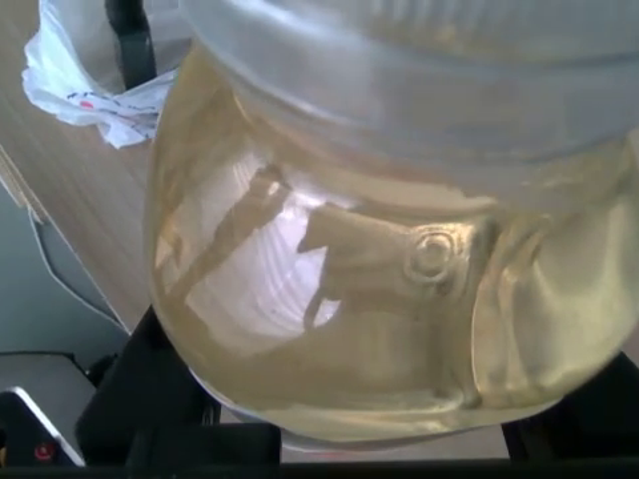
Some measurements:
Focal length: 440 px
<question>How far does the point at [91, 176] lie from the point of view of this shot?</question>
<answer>44.1 cm</answer>
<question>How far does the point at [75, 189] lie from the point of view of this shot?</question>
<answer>43.1 cm</answer>
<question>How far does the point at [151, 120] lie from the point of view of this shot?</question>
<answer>45.2 cm</answer>
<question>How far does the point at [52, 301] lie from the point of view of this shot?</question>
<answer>106.2 cm</answer>
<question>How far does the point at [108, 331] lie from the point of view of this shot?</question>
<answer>106.7 cm</answer>
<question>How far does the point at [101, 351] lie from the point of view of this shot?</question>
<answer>104.1 cm</answer>
